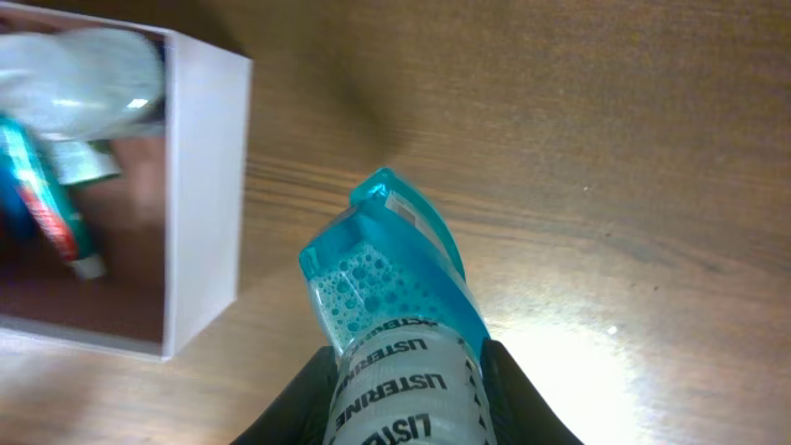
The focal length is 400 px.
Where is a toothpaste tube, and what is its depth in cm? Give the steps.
Pixel: (58, 218)
Endpoints: (28, 209), (62, 188)
Apparent size = √((62 − 28)² + (209 − 188)²) = 40 px
True size ≈ 2.7 cm
Distance = focal length × true size / apparent size = 400 × 2.7 / 40 = 27.0 cm
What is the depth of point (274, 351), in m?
0.34
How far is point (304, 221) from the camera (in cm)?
31.3
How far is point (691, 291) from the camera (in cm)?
30.2
